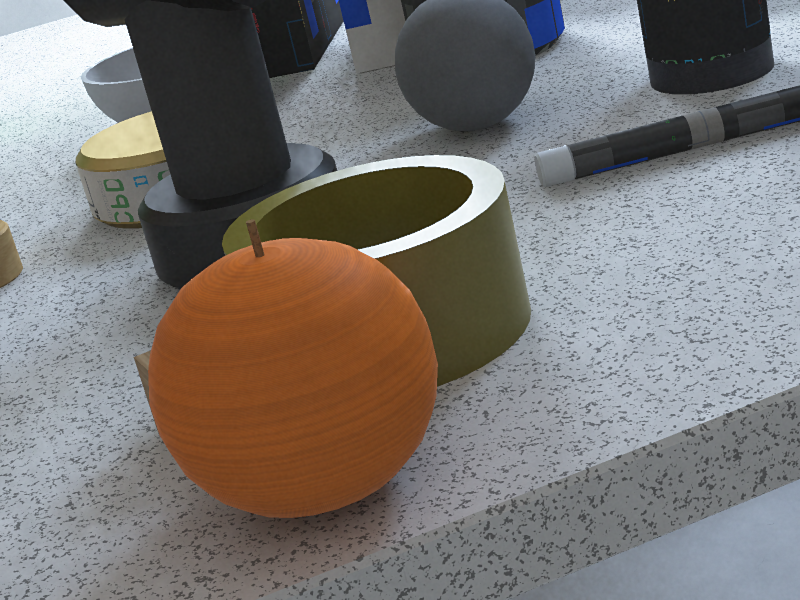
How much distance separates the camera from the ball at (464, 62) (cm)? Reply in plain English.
Seen from the camera, the ball at (464, 62) lies at a depth of 67.7 cm.

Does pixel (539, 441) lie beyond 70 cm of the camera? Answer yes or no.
no

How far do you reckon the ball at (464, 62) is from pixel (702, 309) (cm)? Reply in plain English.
Pixel (702, 309) lies at a distance from the ball at (464, 62) of about 23.1 cm.

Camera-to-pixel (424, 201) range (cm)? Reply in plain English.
The range from the camera to pixel (424, 201) is 53.6 cm.

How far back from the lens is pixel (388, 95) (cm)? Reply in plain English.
The depth at pixel (388, 95) is 81.2 cm.

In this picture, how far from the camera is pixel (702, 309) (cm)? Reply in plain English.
The distance from the camera to pixel (702, 309) is 48.6 cm.

